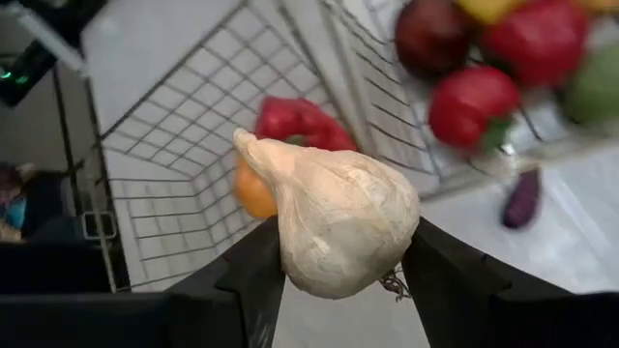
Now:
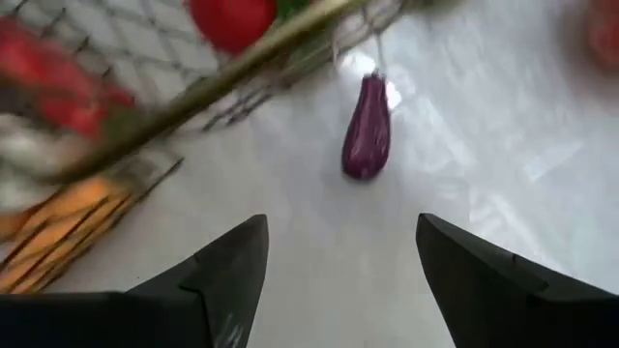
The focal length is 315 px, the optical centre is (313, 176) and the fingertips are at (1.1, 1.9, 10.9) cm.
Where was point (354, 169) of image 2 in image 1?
[509, 222]
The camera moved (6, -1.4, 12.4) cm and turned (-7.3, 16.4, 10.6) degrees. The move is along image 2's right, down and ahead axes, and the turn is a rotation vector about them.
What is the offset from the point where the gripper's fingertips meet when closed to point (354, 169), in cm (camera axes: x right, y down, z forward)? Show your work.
Same point in image 1: (509, 222)
Lens distortion: too large to triangulate
Estimated depth ≈ 17.4 cm
Right of the camera = (x - centre x) · depth / focal length = (354 - 313) · 17.4 / 315 = 2.3 cm
Down from the camera = (y - centre y) · depth / focal length = (169 - 176) · 17.4 / 315 = -0.4 cm
From the fingertips = (right, down, depth) - fingertips = (2.3, -0.4, 17.4) - (1.1, 1.9, 10.9) = (1.2, -2.3, 6.5) cm
Between the fingers? no
